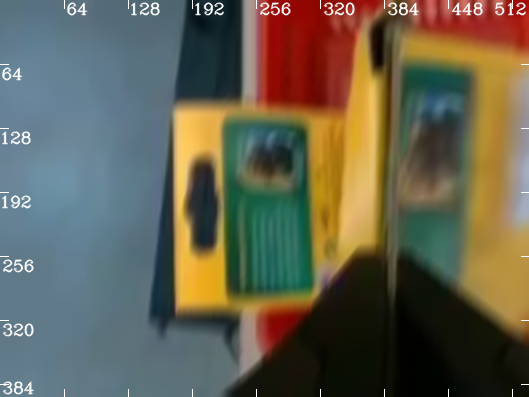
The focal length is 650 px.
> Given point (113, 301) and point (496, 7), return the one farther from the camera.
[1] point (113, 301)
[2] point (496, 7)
1
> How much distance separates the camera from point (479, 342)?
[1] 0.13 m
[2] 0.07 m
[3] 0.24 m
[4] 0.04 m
2
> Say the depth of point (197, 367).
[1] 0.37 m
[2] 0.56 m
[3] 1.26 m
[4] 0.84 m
3
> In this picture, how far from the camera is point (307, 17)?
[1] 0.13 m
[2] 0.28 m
2
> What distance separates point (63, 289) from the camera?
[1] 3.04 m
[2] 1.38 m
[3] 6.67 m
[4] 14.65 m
2
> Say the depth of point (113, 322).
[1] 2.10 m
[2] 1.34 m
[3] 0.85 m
2
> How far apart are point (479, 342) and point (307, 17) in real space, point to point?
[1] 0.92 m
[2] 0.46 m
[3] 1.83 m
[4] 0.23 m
4
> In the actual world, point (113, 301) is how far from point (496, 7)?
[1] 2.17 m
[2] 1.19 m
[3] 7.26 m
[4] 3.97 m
2
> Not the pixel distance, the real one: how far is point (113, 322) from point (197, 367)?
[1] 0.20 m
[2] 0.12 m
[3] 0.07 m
1
